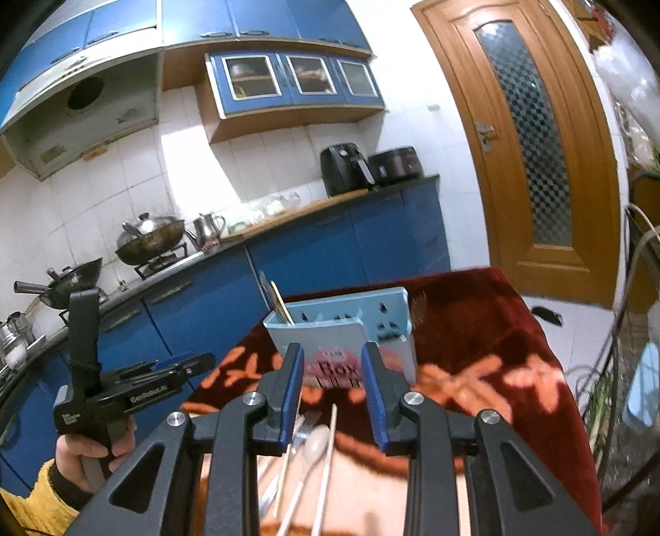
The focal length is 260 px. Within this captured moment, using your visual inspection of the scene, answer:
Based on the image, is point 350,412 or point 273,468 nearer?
point 273,468

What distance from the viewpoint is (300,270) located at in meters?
0.961

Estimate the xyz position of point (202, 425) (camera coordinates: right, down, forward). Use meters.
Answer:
(-0.042, 0.051, 0.066)

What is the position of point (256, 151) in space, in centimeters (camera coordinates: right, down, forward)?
(-41.2, -66.3, 132.4)

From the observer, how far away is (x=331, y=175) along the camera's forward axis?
52.86 inches

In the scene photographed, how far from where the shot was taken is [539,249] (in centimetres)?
110.2

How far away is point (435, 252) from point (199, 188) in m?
1.401

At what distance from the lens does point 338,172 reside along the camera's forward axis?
129.9 centimetres

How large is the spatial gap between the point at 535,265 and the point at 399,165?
0.984 meters

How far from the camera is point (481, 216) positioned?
1.342m

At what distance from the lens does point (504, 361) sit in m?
0.274

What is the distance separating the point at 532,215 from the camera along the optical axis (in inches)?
42.54

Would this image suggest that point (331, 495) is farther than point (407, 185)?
No

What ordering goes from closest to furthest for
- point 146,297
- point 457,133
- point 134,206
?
point 146,297 < point 134,206 < point 457,133

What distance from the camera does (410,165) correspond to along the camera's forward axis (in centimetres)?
140.1

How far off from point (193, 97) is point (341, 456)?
64.00 inches

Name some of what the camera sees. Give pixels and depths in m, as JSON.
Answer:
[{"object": "wok", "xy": [150, 240], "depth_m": 0.734}, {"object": "light blue utensil holder", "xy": [342, 329], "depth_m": 0.294}, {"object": "white spoon", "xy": [317, 443], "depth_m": 0.237}]

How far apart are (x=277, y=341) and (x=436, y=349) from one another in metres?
0.232
